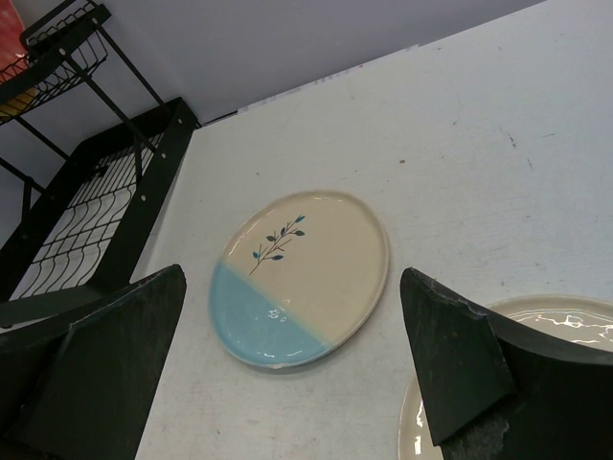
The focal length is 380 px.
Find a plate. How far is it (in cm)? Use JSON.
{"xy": [301, 273], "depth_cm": 39.3}
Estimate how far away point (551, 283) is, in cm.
29.0
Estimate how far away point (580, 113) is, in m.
0.36
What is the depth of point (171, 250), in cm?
52.2
